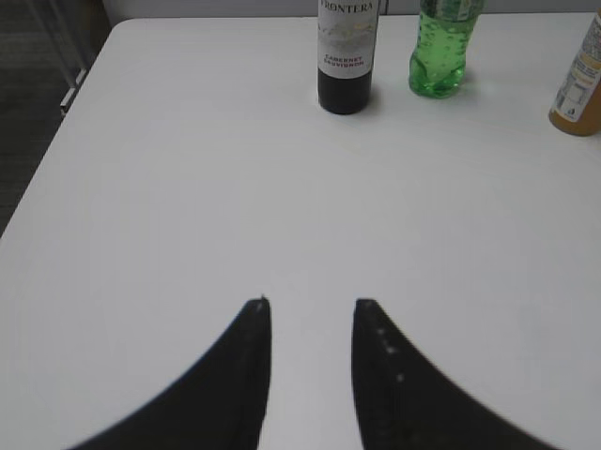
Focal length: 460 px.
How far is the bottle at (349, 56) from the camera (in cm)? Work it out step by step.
Physical span: about 6.1 cm
Edges: (318, 56), (373, 57)
Apparent span = sqrt((373 - 318)^2 + (57 - 56)^2) = 55 px
Depth = focal length * physical span / apparent span = 460 * 6.1 / 55 = 51.0 cm
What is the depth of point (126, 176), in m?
0.510
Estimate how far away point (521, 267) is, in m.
0.410
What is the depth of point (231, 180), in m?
0.498
